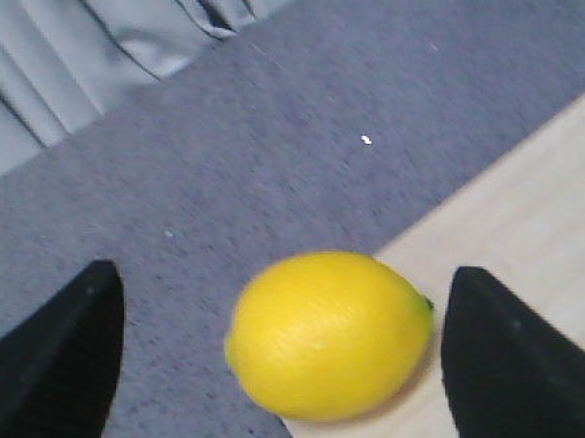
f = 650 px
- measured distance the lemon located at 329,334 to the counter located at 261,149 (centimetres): 24.5
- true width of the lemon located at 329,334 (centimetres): 8.4
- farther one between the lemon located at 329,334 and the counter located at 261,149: counter
